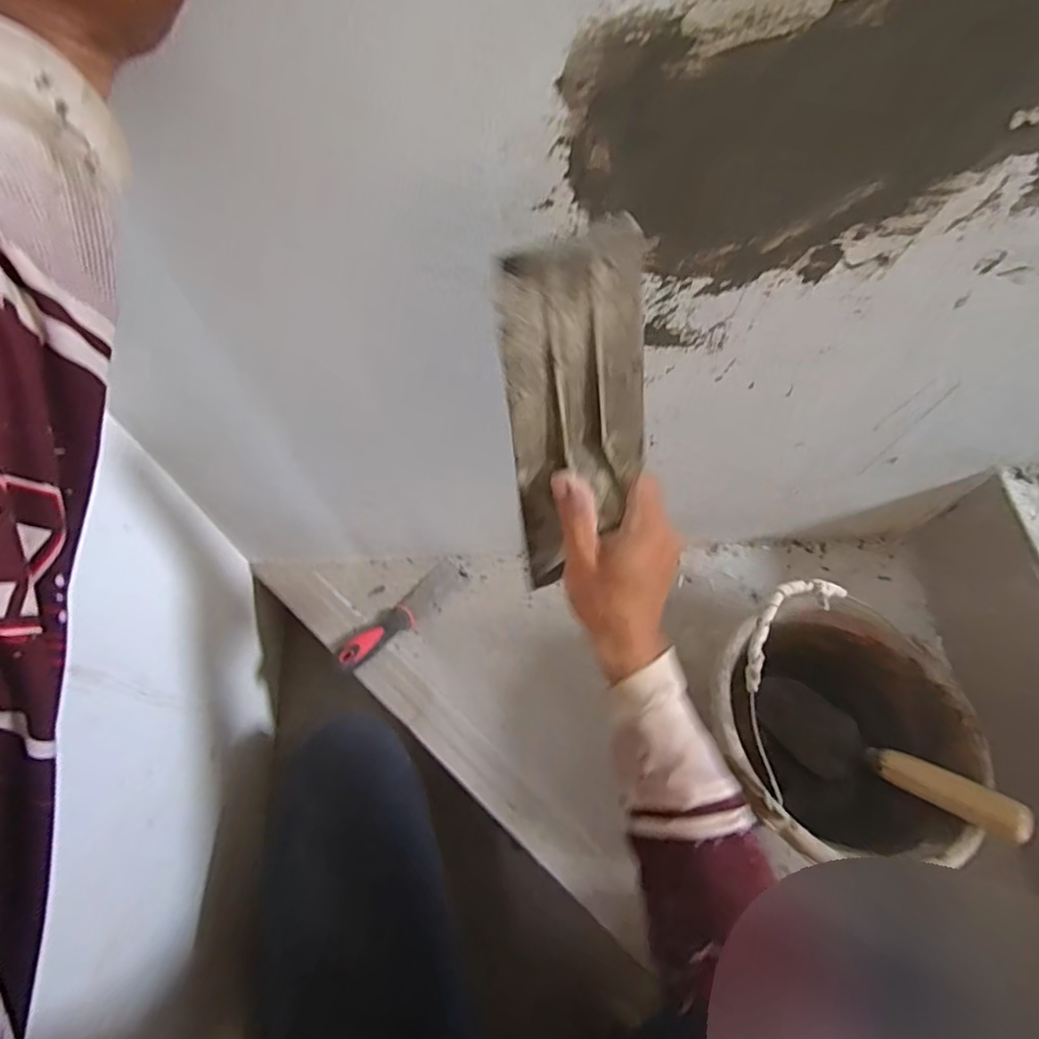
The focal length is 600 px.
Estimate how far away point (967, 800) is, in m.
0.577
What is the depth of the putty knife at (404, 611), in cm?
75.8
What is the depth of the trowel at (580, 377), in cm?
40.8
